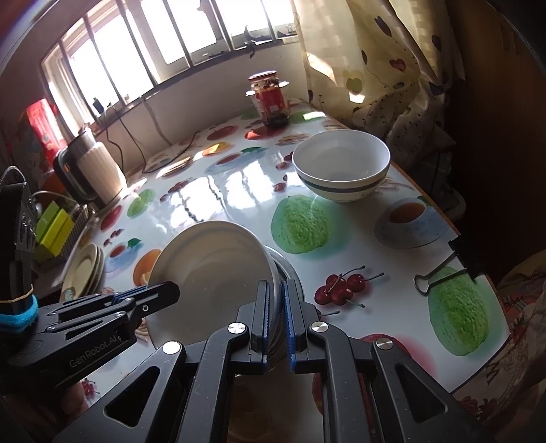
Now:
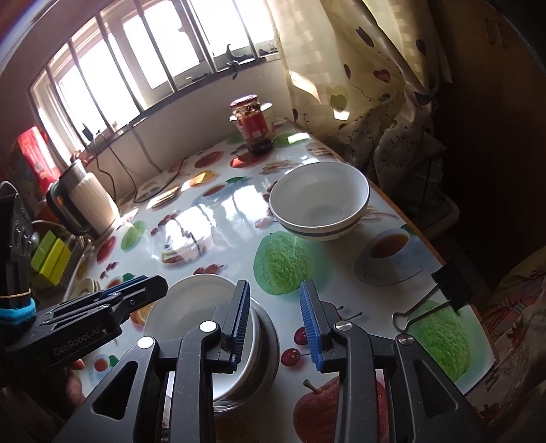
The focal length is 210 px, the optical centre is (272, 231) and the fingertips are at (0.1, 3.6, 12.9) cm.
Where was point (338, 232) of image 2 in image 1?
[360, 190]
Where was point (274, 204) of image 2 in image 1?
[297, 162]
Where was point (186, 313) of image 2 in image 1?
[195, 267]
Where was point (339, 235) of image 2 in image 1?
[361, 195]
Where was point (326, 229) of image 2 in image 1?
[349, 185]
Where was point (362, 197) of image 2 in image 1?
[383, 161]
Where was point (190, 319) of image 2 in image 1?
[199, 272]
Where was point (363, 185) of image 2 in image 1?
[384, 150]
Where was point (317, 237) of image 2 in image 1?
[340, 193]
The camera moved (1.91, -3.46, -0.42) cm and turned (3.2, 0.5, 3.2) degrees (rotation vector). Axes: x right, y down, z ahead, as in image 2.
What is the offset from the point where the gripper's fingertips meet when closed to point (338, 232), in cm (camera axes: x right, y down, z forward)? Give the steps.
Same point in image 1: (360, 190)
Lens distortion: too large to triangulate
Depth ~ 19.4 cm
Right of the camera = (x - centre x) * depth / focal length = (338 - 272) * 19.4 / 210 = 6.1 cm
Down from the camera = (y - centre y) * depth / focal length = (232 - 231) * 19.4 / 210 = 0.1 cm
Offset = (right, down, depth) - fingertips = (6.1, 0.1, 19.4) - (0.1, 3.6, 12.9) = (6.0, -3.5, 6.5) cm
Between the fingers? no
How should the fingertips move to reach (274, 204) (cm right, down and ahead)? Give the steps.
Same point in image 1: (297, 162)
Lens distortion: too large to triangulate
Depth ~ 23.1 cm
Right of the camera = (x - centre x) * depth / focal length = (274 - 272) * 23.1 / 210 = 0.2 cm
Down from the camera = (y - centre y) * depth / focal length = (204 - 231) * 23.1 / 210 = -3.0 cm
Offset = (right, down, depth) - fingertips = (0.2, -3.0, 23.1) - (0.1, 3.6, 12.9) = (0.1, -6.6, 10.2) cm
Between the fingers? no
